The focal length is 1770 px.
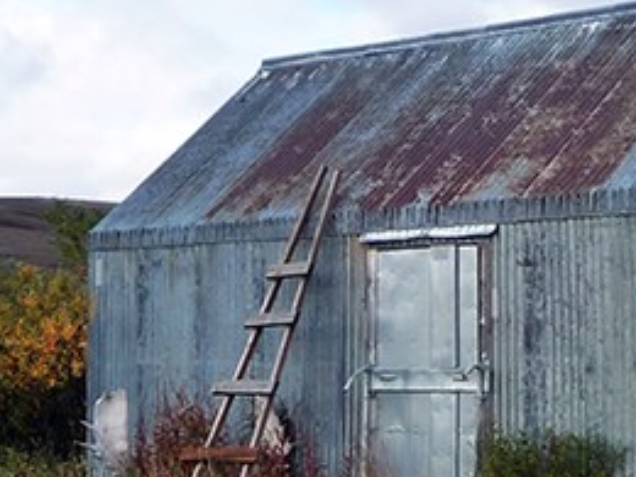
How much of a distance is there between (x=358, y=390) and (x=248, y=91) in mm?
5389

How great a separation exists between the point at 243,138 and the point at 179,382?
9.36 feet

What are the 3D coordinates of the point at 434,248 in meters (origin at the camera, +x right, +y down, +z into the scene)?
(0.92, 0.08, 14.10)

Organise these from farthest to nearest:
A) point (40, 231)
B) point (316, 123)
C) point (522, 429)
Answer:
1. point (40, 231)
2. point (316, 123)
3. point (522, 429)

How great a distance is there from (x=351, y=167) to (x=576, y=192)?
3.01 m

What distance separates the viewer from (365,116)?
1670cm

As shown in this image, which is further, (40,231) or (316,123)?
(40,231)

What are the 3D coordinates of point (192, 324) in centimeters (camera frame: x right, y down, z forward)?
(-113, 77, 1620)

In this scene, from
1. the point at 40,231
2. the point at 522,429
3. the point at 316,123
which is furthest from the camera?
the point at 40,231

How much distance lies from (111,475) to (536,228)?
18.2ft

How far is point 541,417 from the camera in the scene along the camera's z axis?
13141mm

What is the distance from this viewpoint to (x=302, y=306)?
15.0m

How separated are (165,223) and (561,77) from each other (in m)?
3.97

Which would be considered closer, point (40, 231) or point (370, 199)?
point (370, 199)

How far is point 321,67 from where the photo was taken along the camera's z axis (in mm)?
18483

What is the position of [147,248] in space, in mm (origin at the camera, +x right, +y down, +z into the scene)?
(-1568, 95, 16794)

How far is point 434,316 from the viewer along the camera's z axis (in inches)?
552

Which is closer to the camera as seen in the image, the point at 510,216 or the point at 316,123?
the point at 510,216

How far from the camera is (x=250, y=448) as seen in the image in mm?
13935

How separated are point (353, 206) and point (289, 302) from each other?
1026 mm

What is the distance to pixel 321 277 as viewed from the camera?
14997 millimetres

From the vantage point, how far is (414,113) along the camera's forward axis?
53.0ft

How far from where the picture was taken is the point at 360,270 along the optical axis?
14.6m
